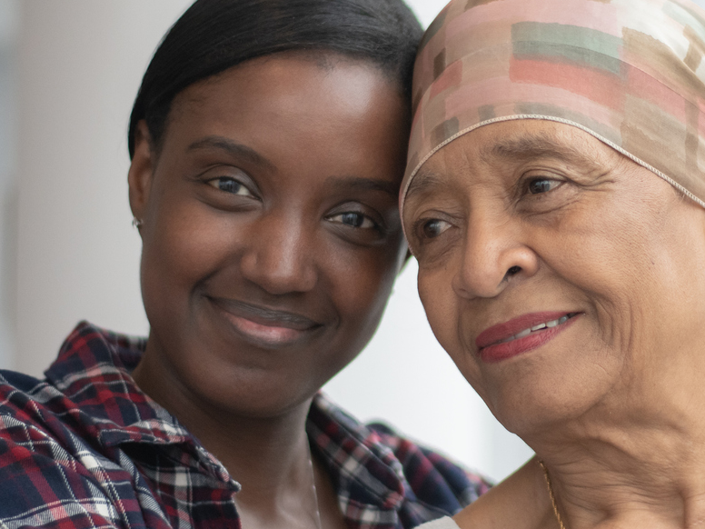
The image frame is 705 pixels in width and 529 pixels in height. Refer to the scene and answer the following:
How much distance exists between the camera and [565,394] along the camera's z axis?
1122 millimetres

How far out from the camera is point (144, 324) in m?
2.35

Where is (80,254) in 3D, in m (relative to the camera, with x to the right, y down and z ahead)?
(-0.41, -0.01, 2.41)

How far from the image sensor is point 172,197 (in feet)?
4.72

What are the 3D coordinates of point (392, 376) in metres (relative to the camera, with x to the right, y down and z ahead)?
(0.06, 0.17, 2.38)

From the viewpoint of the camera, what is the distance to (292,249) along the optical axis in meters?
1.39

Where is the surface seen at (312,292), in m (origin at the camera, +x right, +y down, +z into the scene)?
(-0.04, 0.03, 1.42)

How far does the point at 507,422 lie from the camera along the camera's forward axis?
1.15m

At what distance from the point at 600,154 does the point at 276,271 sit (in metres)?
0.38

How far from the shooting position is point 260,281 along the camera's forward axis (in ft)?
4.59

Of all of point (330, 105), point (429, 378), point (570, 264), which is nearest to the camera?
point (570, 264)

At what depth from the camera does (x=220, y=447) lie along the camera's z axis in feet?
5.13

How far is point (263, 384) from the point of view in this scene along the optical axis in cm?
146

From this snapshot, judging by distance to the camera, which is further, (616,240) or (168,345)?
(168,345)

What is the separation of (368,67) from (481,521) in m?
0.42

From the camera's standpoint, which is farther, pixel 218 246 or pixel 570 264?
pixel 218 246

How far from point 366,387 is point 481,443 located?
3.48ft

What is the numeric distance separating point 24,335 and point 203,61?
1147 mm

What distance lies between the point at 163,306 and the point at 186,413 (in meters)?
0.12

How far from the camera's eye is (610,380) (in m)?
1.12

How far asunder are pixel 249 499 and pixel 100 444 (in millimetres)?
252

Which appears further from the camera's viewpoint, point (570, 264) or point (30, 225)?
point (30, 225)

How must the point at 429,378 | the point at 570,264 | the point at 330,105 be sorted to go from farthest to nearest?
1. the point at 429,378
2. the point at 330,105
3. the point at 570,264
